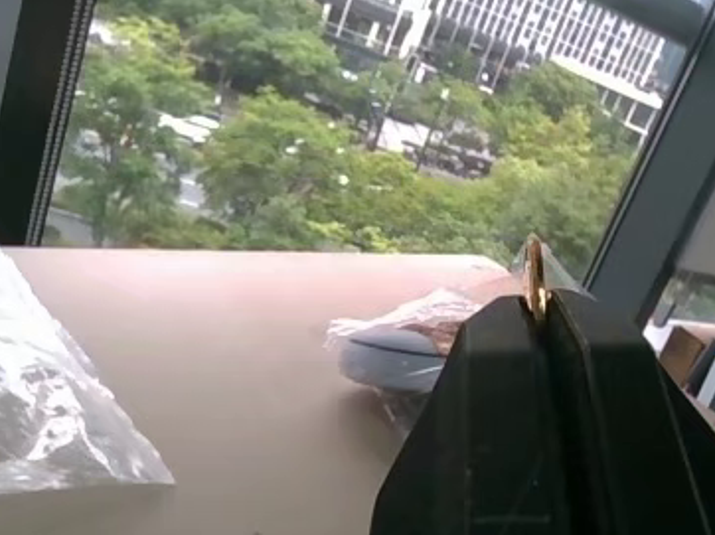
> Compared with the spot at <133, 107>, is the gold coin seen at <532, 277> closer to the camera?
yes
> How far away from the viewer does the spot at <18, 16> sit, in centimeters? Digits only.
69.7
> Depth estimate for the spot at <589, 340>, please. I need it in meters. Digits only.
0.073
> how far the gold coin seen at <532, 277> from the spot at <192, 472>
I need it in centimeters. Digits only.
36.2
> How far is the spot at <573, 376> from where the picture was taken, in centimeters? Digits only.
7.1
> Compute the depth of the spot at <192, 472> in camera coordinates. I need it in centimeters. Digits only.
42.6
